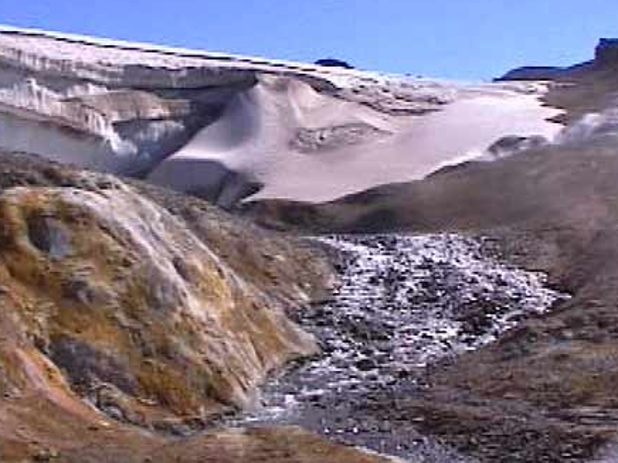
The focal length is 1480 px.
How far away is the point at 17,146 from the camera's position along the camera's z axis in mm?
51723

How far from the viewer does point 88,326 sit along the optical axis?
25.0 meters

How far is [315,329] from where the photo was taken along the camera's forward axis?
32884mm

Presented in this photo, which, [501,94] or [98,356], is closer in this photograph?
[98,356]

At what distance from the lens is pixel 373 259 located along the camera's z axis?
40385 millimetres

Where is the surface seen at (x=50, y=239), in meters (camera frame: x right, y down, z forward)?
(-4.74, 0.16, 26.93)

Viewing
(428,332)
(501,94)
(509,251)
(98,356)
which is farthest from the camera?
(501,94)

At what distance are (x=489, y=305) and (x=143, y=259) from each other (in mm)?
11162

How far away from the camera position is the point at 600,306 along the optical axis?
33.3 metres

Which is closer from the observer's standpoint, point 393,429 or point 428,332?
point 393,429

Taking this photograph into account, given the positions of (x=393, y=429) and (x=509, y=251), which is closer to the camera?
(x=393, y=429)

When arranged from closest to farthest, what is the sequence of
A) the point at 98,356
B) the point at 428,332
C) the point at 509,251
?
the point at 98,356
the point at 428,332
the point at 509,251

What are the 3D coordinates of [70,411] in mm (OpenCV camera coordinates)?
(-3504, 2641, 21541)

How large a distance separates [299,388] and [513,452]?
564 cm

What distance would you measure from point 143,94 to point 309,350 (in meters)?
29.8

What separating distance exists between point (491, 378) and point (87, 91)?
31.2 metres

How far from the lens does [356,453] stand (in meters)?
19.0

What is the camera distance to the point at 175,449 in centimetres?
1937

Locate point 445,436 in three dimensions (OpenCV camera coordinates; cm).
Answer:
(226, 340, 2442)

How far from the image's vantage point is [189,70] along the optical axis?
6128 centimetres

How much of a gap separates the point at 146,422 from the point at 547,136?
1535 inches

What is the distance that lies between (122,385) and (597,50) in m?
57.8

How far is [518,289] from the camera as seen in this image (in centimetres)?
3795
